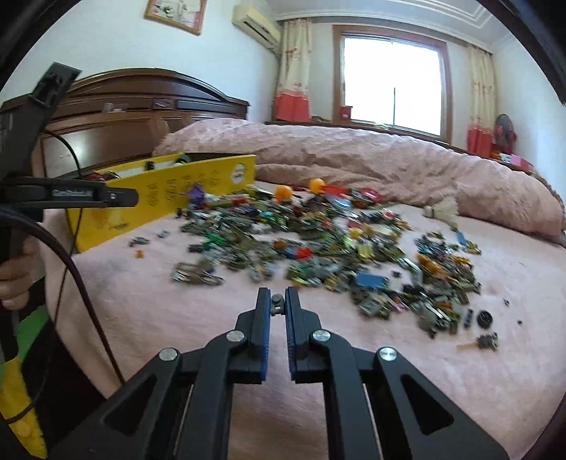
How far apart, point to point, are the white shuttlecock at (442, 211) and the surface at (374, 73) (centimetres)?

I'd say 280.3 cm.

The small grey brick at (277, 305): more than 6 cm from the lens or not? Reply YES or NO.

YES.

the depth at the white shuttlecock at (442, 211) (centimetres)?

It's roughly 37.9 cm from the lens.

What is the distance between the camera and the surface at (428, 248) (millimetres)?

The surface at (428, 248) sits about 256 mm away.

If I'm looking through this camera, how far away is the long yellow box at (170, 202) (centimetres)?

Looks like 37.1 cm.

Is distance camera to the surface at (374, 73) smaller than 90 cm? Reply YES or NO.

NO.

